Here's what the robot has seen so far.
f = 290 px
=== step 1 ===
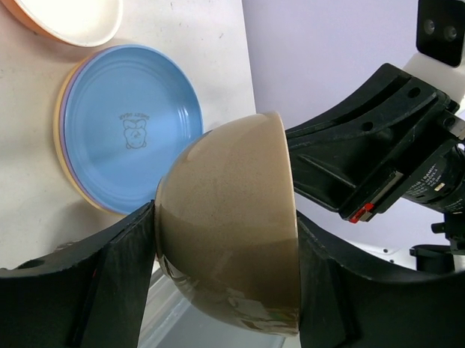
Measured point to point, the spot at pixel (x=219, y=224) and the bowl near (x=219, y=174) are 0.9 in apart.
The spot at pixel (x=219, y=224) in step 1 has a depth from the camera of 4.7 in.
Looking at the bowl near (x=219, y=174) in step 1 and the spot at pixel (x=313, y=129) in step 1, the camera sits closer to the bowl near (x=219, y=174) in step 1.
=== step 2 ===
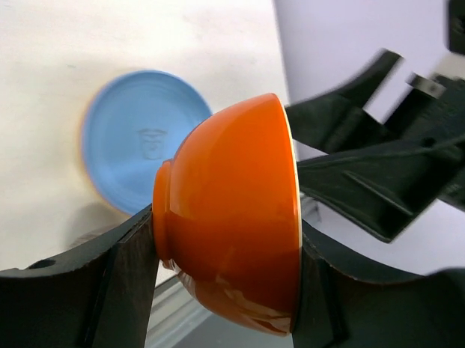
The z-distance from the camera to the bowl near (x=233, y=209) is 4.0 in.
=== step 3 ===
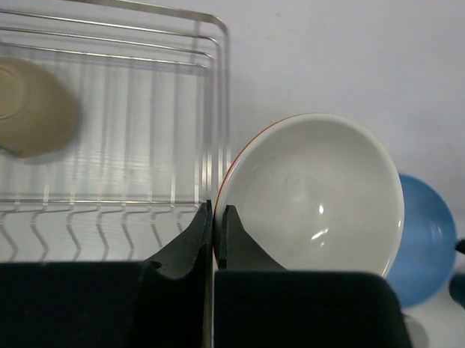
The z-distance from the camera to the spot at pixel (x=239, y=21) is 18.2 in.
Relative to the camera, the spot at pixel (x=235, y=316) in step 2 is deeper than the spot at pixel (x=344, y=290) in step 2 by 2.1 in.
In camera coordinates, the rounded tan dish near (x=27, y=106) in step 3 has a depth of 11.9 in.
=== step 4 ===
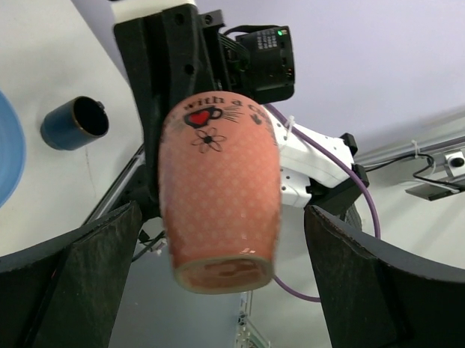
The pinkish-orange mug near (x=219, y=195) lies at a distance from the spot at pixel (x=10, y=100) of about 16.9 in.
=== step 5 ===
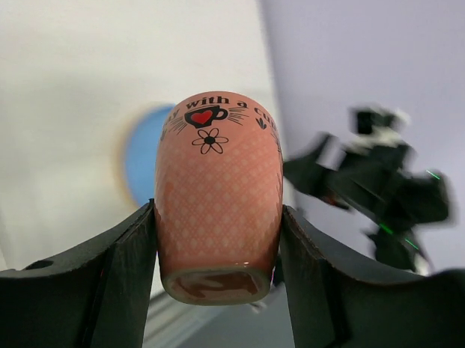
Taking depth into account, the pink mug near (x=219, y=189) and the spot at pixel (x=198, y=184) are 0.4 in apart.
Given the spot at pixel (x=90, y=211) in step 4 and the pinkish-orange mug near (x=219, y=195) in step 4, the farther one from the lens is the spot at pixel (x=90, y=211) in step 4.
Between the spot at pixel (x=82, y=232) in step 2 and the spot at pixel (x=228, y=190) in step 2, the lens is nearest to the spot at pixel (x=228, y=190) in step 2.
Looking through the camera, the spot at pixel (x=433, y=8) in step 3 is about 21.9 in away.
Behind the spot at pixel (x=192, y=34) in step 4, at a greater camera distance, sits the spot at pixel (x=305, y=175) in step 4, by 11.1 in.
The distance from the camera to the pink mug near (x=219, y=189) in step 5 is 4.6 in.
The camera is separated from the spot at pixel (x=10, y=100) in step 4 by 15.8 in.
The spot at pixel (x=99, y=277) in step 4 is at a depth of 4.1 in.
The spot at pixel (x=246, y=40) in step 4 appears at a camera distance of 10.6 in.
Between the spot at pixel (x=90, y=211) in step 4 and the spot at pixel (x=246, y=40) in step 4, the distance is 14.4 in.
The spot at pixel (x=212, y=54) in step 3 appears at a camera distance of 17.6 in.
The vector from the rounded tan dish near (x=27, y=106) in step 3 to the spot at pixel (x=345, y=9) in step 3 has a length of 20.1 in.
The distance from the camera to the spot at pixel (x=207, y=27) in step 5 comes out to 24.8 in.
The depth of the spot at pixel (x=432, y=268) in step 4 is 2.8 in.
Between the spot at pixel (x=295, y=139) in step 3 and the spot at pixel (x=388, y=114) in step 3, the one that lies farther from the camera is the spot at pixel (x=388, y=114) in step 3.
